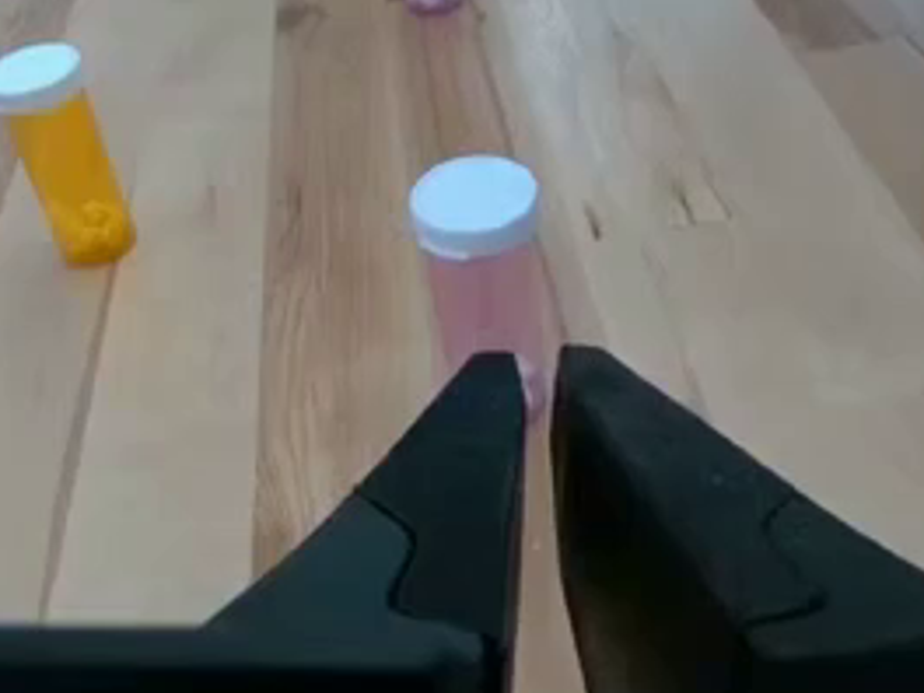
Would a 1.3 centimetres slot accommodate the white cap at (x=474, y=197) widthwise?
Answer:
No.
